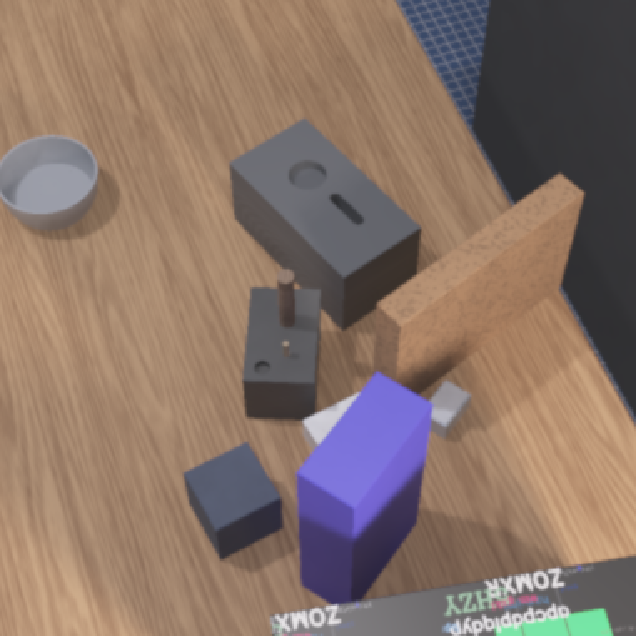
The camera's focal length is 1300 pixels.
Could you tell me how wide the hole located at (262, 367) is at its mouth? roughly 0.4 inches
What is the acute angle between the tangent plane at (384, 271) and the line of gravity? roughly 0°
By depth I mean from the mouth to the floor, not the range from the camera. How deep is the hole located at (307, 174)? roughly 0.3 inches
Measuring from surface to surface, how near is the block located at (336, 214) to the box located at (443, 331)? roughly 2.0 inches
